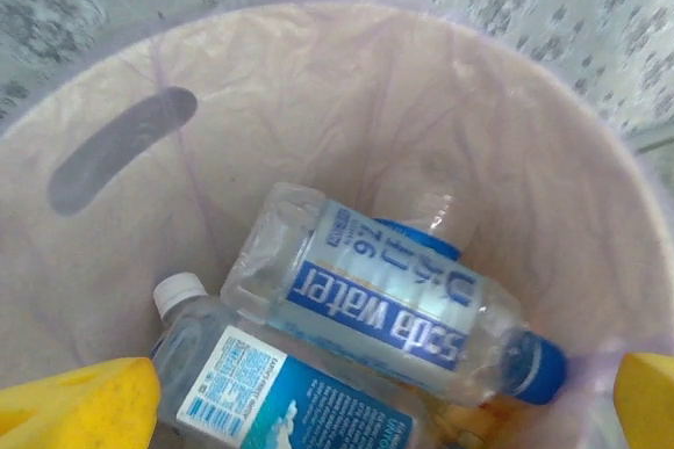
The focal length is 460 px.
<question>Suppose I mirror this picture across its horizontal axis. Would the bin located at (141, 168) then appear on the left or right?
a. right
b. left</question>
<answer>b.</answer>
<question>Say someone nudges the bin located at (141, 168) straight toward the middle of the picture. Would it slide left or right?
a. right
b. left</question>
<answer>a.</answer>
